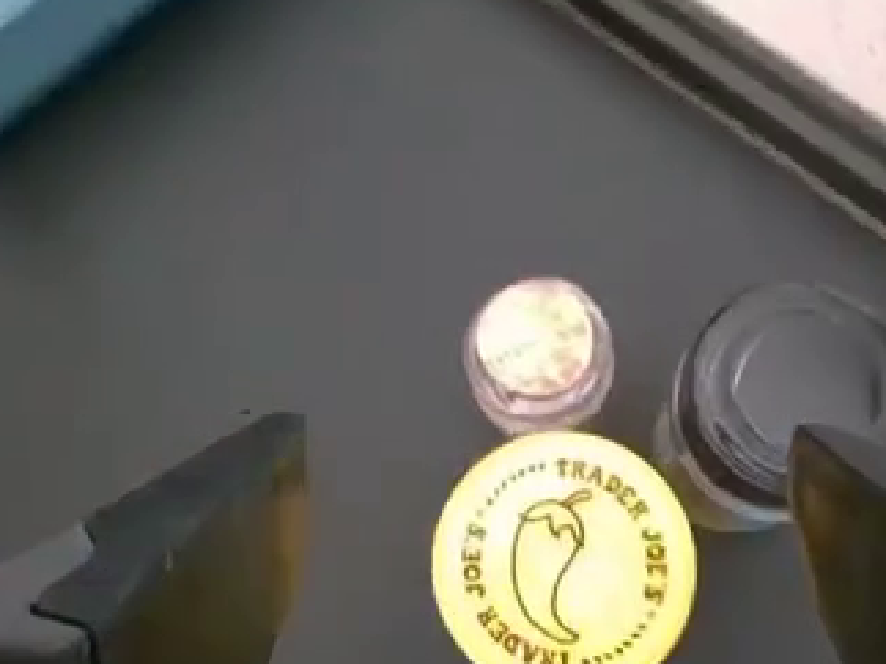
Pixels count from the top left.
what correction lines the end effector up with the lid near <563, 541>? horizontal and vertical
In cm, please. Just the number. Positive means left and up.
(-0.6, -4.2)
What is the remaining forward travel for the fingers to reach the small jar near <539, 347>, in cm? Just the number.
10.4
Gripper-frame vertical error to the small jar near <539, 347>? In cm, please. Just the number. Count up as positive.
-3.3
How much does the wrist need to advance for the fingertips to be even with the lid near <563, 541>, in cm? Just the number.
3.9
